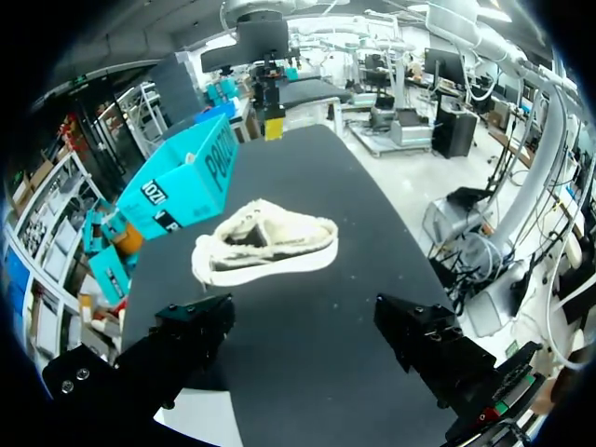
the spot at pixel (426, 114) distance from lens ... 179.1 cm
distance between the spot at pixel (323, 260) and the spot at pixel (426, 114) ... 258.5 cm
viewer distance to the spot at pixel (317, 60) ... 314.7 cm
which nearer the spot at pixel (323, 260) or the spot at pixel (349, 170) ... the spot at pixel (323, 260)
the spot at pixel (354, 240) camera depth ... 34.2 cm
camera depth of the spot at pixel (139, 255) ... 41.9 cm
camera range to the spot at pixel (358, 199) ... 40.5 cm
